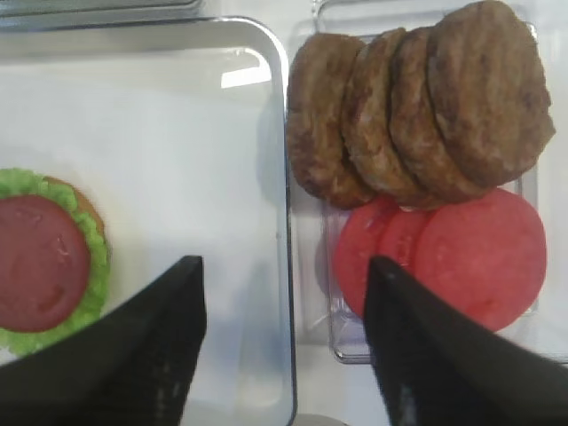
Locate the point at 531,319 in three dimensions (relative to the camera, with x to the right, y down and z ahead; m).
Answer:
(0.151, 0.074, 0.270)

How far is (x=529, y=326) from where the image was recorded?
271 mm

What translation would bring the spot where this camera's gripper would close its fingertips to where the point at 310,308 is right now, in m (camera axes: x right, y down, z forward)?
(0.016, 0.046, 0.161)

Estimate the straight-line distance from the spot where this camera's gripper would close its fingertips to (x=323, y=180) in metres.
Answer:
0.088

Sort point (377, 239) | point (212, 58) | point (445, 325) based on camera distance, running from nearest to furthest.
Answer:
point (445, 325)
point (377, 239)
point (212, 58)

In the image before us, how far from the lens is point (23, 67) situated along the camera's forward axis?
0.287 m

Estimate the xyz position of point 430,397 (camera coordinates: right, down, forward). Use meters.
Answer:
(0.024, 0.033, 0.072)

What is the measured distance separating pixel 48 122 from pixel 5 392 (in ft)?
0.897

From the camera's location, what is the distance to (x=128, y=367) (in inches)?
2.67

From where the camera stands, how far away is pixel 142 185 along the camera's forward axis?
0.286m

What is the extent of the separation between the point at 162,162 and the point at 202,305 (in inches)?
7.22

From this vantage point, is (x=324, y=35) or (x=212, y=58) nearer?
(x=324, y=35)

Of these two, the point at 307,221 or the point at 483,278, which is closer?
the point at 483,278

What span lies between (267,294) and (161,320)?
0.665 feet

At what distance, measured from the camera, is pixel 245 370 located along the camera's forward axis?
0.956 feet

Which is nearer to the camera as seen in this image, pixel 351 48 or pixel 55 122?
pixel 351 48

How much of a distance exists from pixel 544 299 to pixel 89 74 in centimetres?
32.0

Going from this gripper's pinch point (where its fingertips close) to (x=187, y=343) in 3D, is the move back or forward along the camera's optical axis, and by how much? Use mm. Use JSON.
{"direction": "back", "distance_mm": 18}

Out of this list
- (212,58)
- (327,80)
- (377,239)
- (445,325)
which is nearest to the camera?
(445,325)

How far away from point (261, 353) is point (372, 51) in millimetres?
199

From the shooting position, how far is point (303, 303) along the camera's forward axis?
11.17 inches

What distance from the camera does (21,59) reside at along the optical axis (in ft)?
0.939

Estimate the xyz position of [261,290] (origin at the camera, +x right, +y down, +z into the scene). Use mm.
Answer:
(-17, 60, 284)

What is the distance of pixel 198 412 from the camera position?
29.5 centimetres

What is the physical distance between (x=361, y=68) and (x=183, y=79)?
0.122 m

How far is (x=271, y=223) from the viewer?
27.8 centimetres

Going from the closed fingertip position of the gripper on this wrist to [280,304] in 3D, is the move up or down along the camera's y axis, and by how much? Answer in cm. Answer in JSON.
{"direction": "down", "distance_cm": 4.4}
